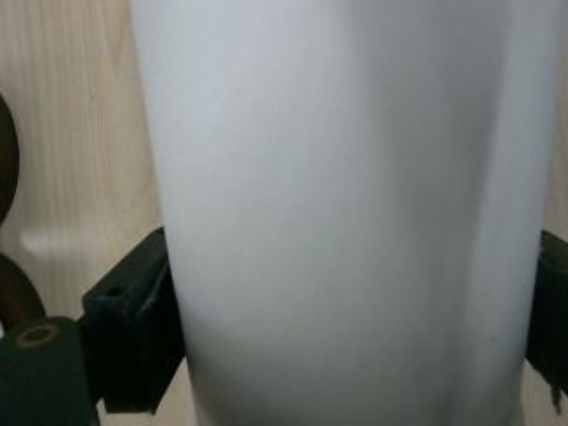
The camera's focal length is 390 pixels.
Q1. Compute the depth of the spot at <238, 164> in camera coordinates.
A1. The camera is 0.05 metres from the spot at <238, 164>.

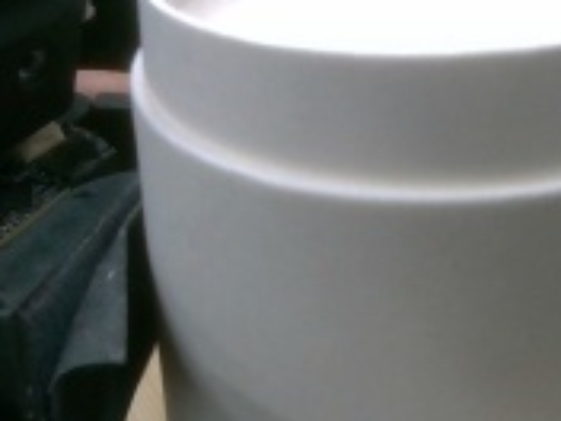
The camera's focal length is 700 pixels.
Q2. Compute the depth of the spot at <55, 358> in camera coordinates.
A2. The camera is 0.07 metres from the spot at <55, 358>.

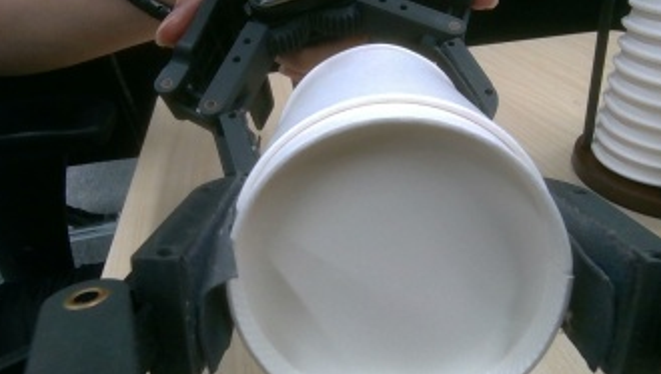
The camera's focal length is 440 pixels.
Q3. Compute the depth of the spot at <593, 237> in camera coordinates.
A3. The camera is 0.07 metres from the spot at <593, 237>.

